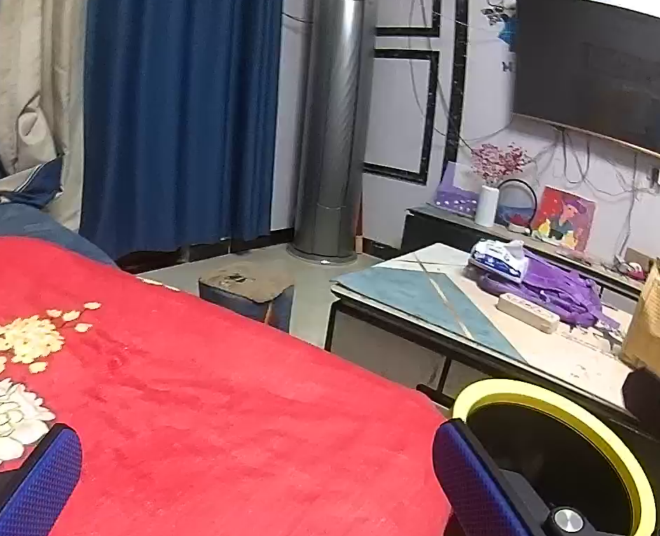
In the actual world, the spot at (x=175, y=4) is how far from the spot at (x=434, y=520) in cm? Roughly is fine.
212cm
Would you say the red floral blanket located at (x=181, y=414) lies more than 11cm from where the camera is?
yes
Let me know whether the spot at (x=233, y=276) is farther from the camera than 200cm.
no
